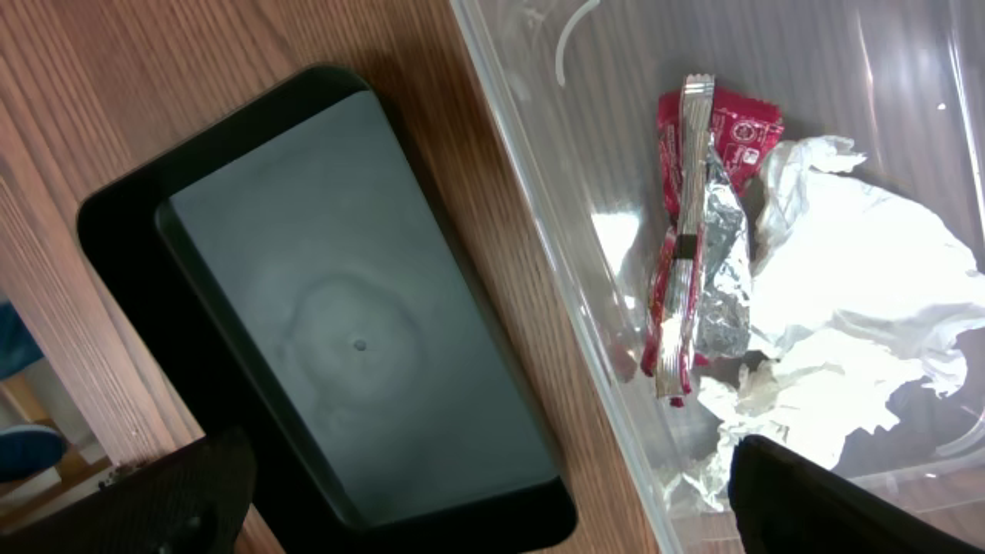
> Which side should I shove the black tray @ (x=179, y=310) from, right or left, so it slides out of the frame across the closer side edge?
right
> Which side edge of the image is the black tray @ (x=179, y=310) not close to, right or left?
right
